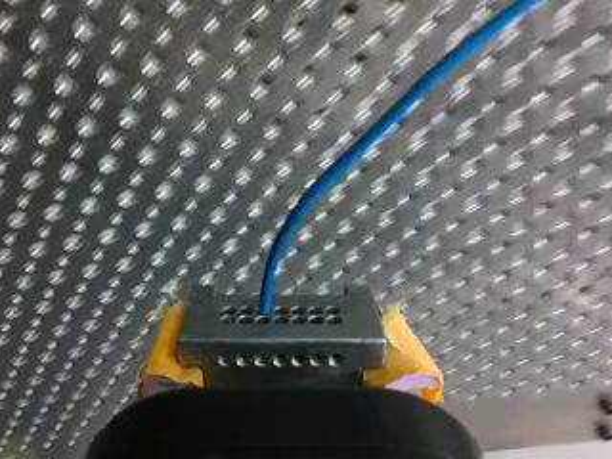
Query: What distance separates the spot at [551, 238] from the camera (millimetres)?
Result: 289 millimetres.
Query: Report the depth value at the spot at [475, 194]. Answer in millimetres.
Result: 274 millimetres.
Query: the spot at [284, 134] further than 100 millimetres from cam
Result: Yep.
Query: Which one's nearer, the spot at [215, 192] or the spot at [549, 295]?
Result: The spot at [215, 192].
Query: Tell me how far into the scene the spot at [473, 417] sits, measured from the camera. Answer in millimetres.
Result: 382 millimetres.
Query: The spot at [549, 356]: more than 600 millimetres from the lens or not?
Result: Nope.
